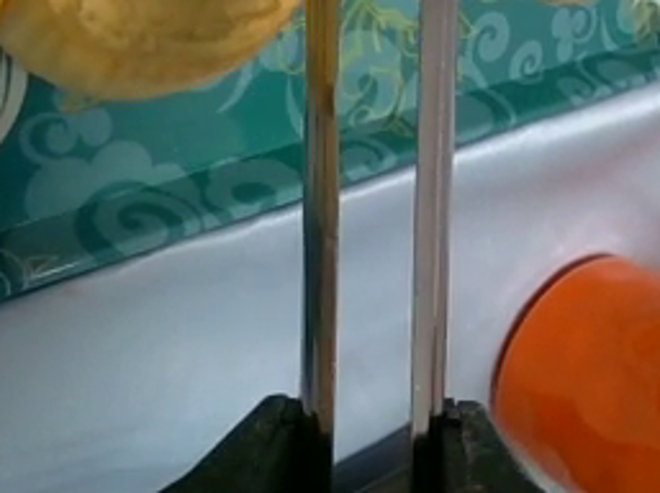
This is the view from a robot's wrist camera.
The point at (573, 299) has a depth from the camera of 33.9 cm.
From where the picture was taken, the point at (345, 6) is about 25.2 cm away.
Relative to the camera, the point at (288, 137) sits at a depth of 25.9 cm.
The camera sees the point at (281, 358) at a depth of 28.1 cm.
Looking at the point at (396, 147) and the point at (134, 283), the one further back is the point at (396, 147).
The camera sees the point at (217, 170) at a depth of 24.8 cm.
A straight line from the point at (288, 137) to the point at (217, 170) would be 2.2 cm long.
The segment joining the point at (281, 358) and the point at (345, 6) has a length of 9.6 cm.
